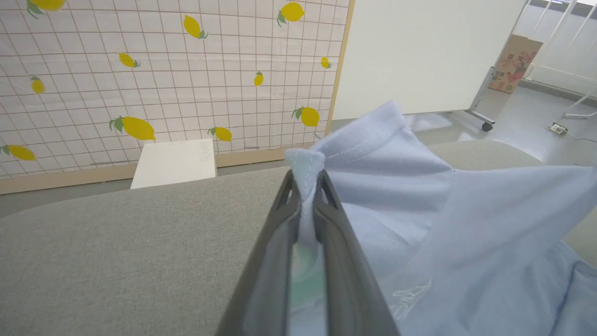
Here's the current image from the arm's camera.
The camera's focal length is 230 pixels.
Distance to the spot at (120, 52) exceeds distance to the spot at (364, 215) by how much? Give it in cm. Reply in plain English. The spot at (120, 52) is farther by 46.7cm.
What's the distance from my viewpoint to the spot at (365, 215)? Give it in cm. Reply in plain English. Close to 12.1cm.
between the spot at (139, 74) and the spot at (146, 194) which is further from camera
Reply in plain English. The spot at (139, 74) is farther.
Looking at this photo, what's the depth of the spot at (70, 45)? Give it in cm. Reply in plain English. Maybe 54.0cm.
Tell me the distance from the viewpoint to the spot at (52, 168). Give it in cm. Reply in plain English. Approximately 71.0cm.
